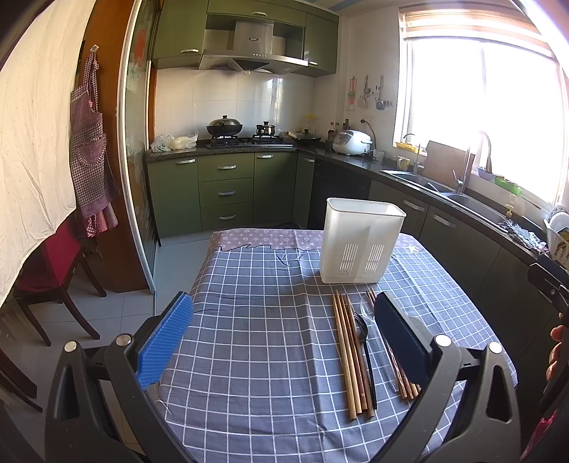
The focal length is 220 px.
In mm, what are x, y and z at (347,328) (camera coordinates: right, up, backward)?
(104, -153, -318)

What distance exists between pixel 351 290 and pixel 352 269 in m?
0.043

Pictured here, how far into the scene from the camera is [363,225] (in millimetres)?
354

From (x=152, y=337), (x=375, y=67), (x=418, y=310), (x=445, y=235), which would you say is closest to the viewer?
(x=152, y=337)

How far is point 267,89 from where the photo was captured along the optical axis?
1.944 metres

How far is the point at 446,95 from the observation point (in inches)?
40.37

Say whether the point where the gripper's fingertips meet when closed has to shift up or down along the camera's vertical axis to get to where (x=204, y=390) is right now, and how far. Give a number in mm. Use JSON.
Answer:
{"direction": "down", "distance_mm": 164}

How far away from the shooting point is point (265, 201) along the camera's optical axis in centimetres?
196.4

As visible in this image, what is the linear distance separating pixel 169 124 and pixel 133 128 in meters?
0.800

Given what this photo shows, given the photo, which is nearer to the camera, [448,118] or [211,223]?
[448,118]

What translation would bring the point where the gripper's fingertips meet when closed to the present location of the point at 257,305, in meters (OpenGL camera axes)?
(-0.043, -0.089, -0.231)

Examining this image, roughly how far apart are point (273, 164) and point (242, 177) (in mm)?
294

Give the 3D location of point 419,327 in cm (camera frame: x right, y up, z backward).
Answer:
(5.7, -3.9, -7.2)

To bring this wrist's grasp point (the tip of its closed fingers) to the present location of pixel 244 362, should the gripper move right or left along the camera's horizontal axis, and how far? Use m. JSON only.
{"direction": "left", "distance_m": 0.052}

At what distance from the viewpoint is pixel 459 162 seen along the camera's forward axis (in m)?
1.006

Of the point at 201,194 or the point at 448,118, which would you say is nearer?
the point at 448,118

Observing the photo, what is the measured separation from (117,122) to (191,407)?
3.782 ft

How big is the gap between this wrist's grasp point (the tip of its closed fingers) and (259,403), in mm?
191

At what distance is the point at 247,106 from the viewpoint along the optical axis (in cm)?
195.0

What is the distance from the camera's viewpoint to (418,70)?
115.9 centimetres

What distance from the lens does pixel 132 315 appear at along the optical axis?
105.2 centimetres

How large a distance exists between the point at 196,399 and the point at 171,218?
1704 millimetres

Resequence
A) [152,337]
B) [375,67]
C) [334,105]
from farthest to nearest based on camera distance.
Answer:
[334,105] > [375,67] > [152,337]

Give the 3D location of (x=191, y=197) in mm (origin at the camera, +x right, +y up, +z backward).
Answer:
(-740, 291, -1649)

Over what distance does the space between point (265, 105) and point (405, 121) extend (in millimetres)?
1402

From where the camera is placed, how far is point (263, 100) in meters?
1.991
